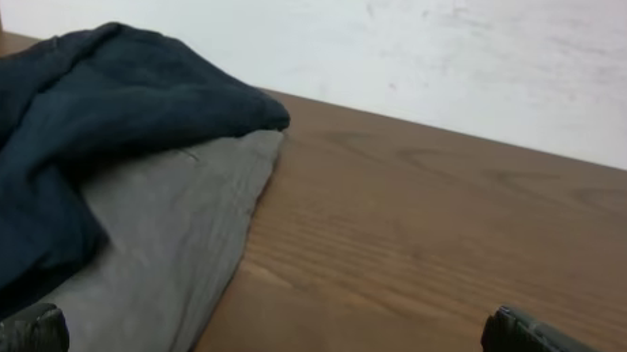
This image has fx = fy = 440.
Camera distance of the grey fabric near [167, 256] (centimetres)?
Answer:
27.2 cm
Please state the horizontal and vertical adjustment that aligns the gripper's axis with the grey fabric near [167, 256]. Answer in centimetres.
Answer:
left: 6.8 cm, down: 9.3 cm
